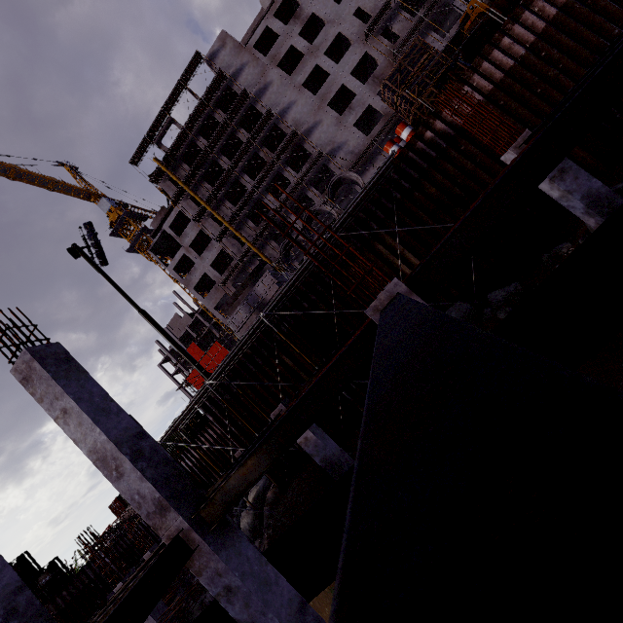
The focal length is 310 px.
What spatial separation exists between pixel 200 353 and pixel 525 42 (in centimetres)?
6743

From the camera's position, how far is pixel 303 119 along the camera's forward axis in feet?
121

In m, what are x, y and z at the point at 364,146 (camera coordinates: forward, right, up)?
(35.59, 6.06, 18.85)

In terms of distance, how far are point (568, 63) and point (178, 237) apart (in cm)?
4095

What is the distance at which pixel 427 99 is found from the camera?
13.0 metres

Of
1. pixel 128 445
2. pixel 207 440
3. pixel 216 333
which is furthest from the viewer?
pixel 216 333

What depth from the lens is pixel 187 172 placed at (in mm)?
40844

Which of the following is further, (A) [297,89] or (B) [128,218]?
(B) [128,218]

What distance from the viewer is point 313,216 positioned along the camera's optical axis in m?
4.21

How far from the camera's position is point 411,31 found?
107 feet

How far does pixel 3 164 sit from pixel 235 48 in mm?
35676

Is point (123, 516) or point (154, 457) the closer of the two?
point (154, 457)

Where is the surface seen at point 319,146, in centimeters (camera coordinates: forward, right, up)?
(3672, 98, 1945)

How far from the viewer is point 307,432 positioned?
973cm

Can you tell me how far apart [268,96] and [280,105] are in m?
2.01

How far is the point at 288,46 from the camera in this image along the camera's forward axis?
36.6 metres

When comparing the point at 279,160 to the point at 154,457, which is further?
the point at 279,160

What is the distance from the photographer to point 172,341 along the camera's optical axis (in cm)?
1661

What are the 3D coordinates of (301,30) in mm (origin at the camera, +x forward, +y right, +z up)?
(36312, -1192, 32738)

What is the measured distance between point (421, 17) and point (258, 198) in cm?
2492

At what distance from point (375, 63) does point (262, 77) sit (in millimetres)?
13477

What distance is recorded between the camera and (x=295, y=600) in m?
5.18

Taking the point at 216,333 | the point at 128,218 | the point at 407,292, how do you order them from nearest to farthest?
the point at 407,292, the point at 128,218, the point at 216,333
